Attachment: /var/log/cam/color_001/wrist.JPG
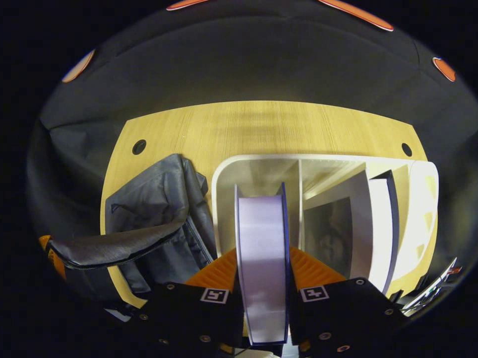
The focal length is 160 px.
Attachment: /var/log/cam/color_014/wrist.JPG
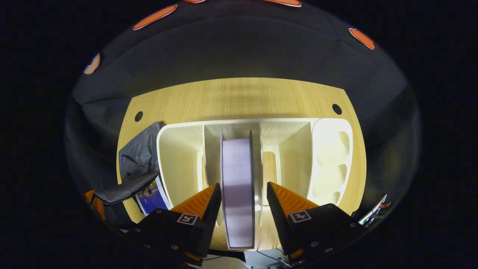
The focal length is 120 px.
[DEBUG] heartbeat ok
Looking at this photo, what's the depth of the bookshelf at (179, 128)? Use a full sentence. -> From the viewpoint of this photo, the bookshelf at (179, 128) is 0.176 metres away.
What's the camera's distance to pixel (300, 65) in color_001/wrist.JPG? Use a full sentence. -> Pixel (300, 65) in color_001/wrist.JPG lies at roughly 0.258 metres from the camera.
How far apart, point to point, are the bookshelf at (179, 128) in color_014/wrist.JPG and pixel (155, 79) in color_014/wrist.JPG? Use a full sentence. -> The bookshelf at (179, 128) in color_014/wrist.JPG and pixel (155, 79) in color_014/wrist.JPG are 0.395 metres apart.
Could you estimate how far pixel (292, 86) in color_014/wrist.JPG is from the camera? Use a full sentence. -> The depth of pixel (292, 86) in color_014/wrist.JPG is 0.427 metres.
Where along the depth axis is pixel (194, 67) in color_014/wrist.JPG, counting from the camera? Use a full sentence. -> Looking through the camera, pixel (194, 67) in color_014/wrist.JPG is about 0.349 metres away.
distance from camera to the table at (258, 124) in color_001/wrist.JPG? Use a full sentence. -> From the lens, the table at (258, 124) in color_001/wrist.JPG is about 0.407 metres away.
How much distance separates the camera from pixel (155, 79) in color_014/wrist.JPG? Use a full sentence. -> In camera coordinates, pixel (155, 79) in color_014/wrist.JPG has a depth of 0.345 metres.
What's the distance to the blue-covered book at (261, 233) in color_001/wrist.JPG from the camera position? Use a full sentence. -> The distance from the camera to the blue-covered book at (261, 233) in color_001/wrist.JPG is 0.111 metres.
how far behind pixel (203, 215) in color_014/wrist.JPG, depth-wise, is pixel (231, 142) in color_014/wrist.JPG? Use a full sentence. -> Along the optical axis, pixel (231, 142) in color_014/wrist.JPG is offset behind pixel (203, 215) in color_014/wrist.JPG by 0.045 metres.
